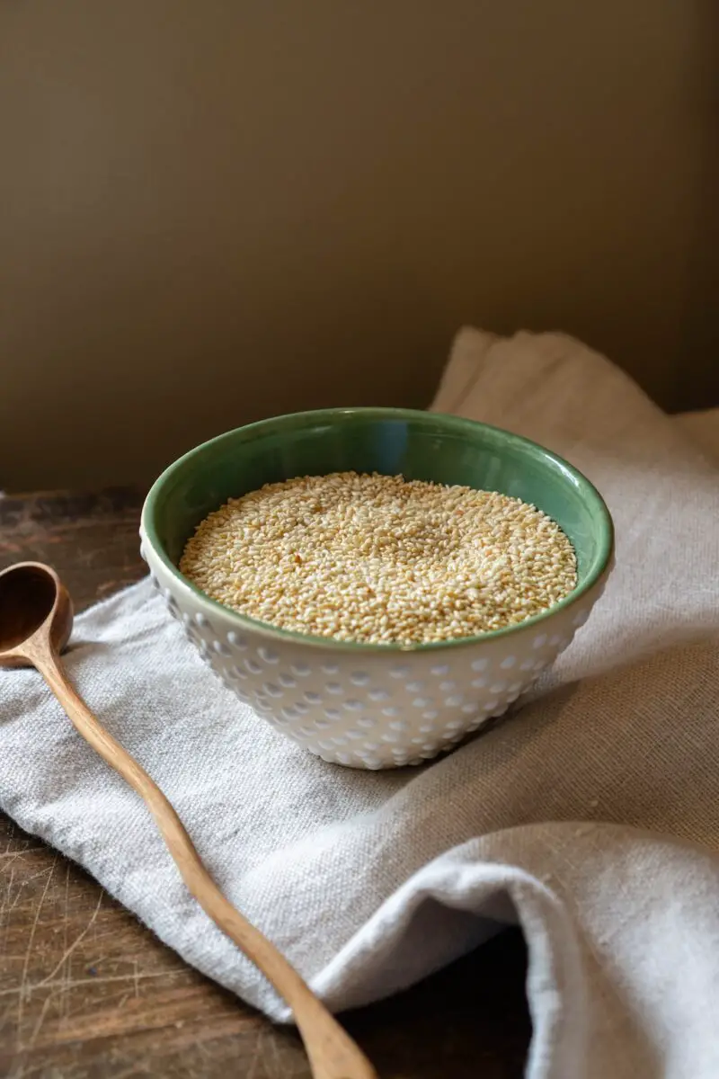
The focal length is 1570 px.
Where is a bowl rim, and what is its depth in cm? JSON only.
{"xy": [363, 646], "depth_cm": 43.0}
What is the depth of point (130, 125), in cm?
63.3
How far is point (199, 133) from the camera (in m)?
0.645
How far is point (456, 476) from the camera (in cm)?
54.2
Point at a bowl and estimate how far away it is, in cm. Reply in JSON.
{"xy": [350, 673], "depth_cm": 43.4}
